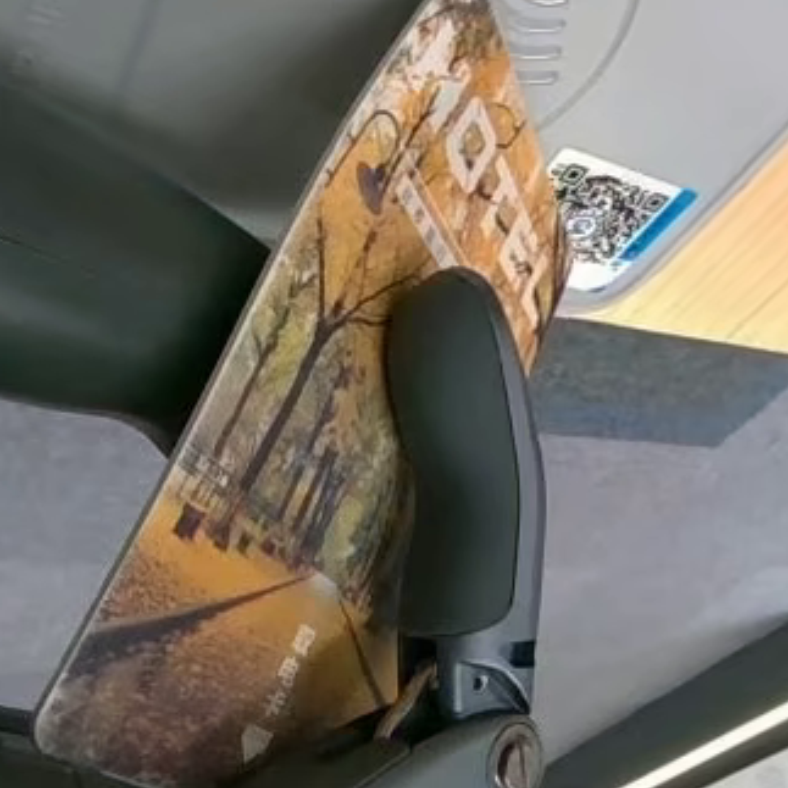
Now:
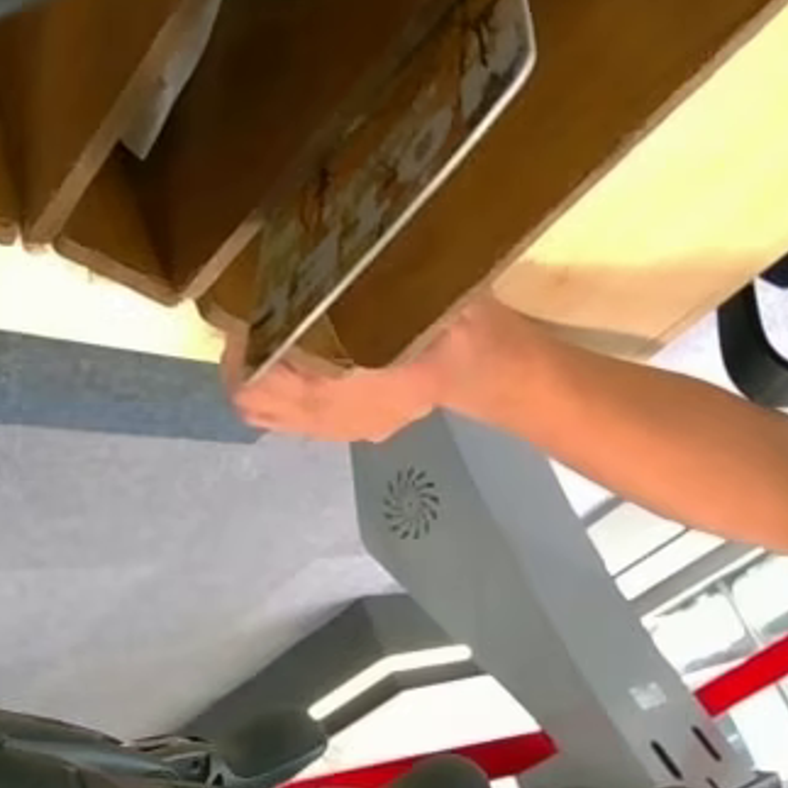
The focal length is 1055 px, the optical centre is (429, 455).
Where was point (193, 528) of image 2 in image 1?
[645, 532]
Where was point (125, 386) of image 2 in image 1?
[592, 387]
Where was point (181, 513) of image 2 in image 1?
[634, 516]
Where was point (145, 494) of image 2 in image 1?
[600, 496]
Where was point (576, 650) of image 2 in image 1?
out of view
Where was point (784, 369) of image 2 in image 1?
out of view
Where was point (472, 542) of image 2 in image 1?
out of view
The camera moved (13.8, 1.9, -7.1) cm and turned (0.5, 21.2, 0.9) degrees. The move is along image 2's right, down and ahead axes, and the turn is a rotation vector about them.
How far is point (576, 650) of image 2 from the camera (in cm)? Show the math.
In image 1: out of view, so can't triangulate
Depth ~ 118.5 cm
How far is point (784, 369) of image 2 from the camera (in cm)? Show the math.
In image 1: out of view, so can't triangulate
Depth ~ 92.0 cm
